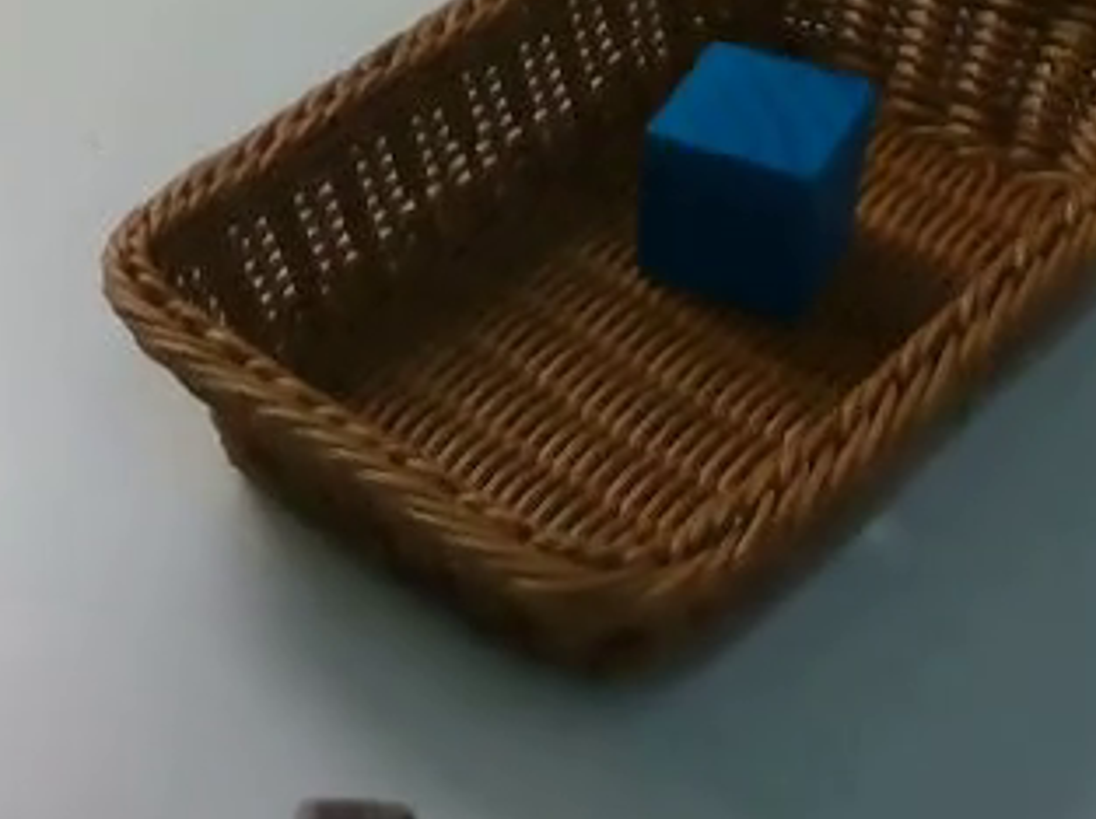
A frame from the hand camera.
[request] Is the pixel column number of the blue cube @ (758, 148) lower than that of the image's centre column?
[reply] no
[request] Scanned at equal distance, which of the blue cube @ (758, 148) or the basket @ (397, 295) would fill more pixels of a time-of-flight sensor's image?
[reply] the basket
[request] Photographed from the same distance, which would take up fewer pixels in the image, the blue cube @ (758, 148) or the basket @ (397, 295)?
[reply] the blue cube
